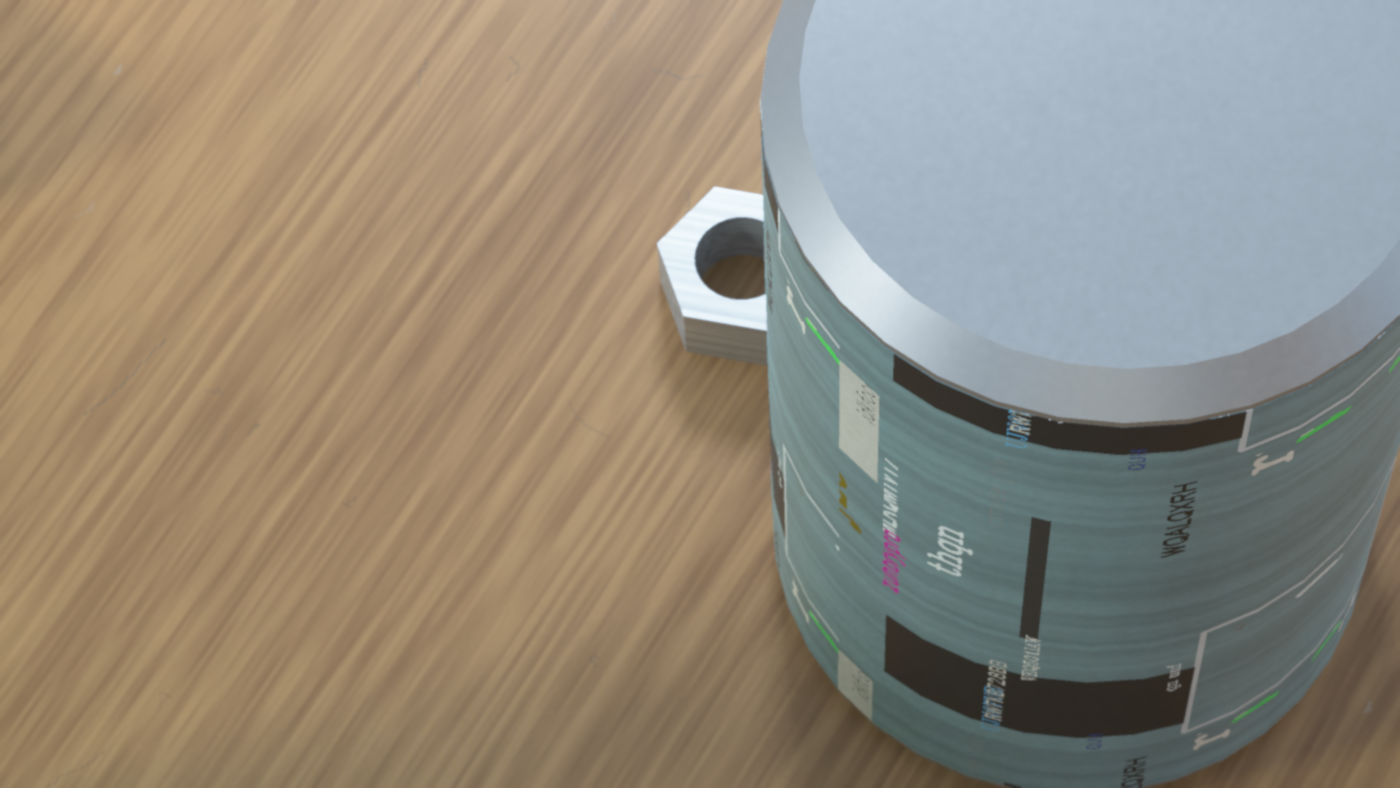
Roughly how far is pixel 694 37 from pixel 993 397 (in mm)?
155

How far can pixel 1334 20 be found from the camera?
0.423 meters

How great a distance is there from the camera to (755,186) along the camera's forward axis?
0.542m

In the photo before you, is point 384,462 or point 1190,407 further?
point 384,462

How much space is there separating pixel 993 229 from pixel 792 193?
0.070 ft

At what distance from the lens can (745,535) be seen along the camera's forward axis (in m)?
0.519

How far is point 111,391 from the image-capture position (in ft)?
1.743

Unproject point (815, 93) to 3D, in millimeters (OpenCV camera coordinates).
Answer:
(12, -31, 420)

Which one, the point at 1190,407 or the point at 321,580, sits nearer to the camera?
the point at 1190,407

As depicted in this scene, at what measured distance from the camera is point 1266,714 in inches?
19.45

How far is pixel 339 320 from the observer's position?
0.535 meters

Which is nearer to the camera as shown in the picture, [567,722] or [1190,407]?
[1190,407]

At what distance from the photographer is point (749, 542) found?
519 mm

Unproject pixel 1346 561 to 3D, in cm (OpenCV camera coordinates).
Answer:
(7.4, 1.9, 47.1)

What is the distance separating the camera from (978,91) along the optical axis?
0.420m

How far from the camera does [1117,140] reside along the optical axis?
1.368 feet

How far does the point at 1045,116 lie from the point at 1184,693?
86 mm

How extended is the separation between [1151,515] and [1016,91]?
0.046 m

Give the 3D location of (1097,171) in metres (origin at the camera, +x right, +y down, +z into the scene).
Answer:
(0.040, -0.023, 0.415)

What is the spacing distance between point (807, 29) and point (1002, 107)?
0.022m
